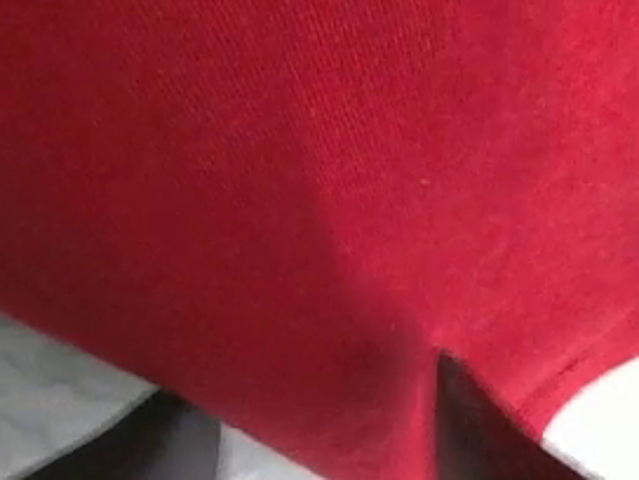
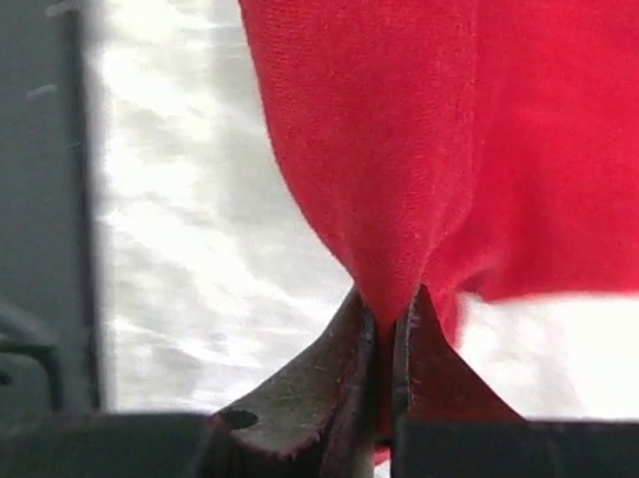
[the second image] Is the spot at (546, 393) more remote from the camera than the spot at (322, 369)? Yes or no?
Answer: yes
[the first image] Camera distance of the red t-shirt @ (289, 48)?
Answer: 10.6 centimeters
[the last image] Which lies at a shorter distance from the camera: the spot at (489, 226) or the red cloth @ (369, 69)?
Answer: the red cloth @ (369, 69)
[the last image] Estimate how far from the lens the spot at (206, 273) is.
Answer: 23.6 centimeters
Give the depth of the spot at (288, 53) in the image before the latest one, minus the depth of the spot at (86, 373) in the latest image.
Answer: -14.7 centimeters
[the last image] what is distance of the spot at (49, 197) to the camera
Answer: 22.8 centimeters
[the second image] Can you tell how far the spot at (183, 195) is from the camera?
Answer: 22.5 centimeters
